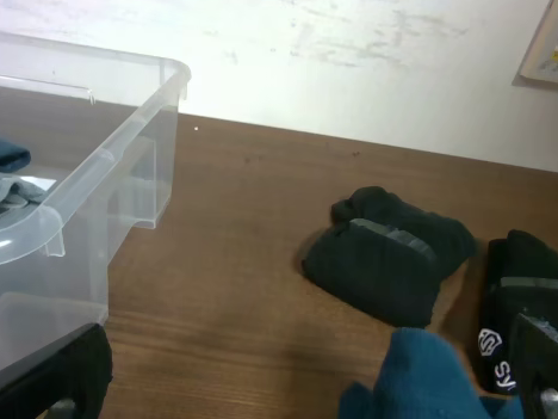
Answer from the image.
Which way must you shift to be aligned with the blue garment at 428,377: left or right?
Going by the photo, right.
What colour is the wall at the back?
The wall is white, with some scuffed patches.
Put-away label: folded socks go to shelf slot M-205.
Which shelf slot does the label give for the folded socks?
Slot M-205
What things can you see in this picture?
There is a clear plastic bin, some folded black cloth items, blue fabric and parts of a black gripper on a brown wooden surface.
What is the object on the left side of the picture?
A clear plastic storage bin
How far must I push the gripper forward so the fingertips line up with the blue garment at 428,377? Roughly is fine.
Approx. 4 centimeters.
